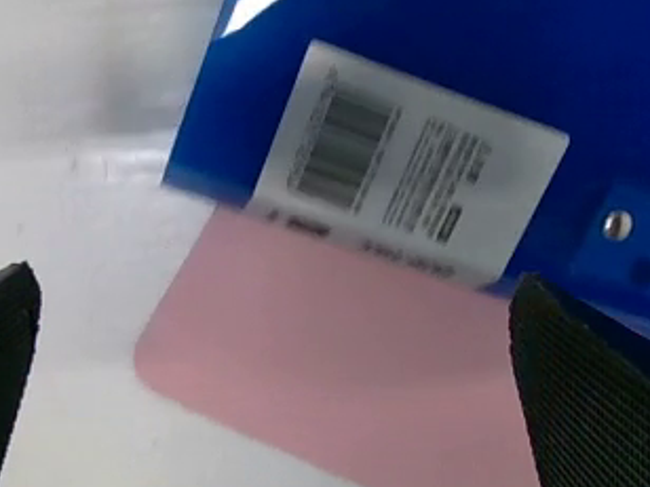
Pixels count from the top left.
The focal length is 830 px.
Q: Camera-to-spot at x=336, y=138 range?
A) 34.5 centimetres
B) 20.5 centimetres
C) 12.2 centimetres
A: B) 20.5 centimetres
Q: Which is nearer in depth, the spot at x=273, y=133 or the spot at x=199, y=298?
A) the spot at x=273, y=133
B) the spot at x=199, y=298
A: A) the spot at x=273, y=133
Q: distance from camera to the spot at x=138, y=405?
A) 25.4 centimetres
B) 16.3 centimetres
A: A) 25.4 centimetres
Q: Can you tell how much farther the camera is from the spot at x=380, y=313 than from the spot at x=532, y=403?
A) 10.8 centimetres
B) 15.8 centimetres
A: A) 10.8 centimetres
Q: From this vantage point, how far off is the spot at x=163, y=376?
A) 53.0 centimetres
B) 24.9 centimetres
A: B) 24.9 centimetres
